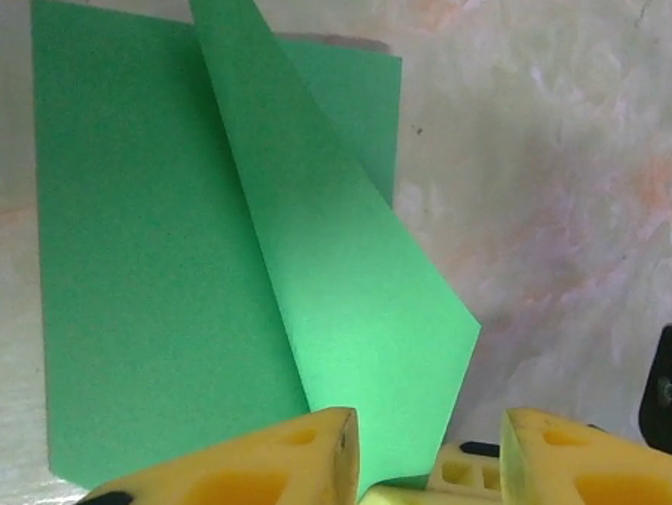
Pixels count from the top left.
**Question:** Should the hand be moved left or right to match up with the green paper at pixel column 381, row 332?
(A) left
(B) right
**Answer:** A

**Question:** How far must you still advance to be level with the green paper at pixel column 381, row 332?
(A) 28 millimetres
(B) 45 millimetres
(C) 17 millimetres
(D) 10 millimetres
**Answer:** B

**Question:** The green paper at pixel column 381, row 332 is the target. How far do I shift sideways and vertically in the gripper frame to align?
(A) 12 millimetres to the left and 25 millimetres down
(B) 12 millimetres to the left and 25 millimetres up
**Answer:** A

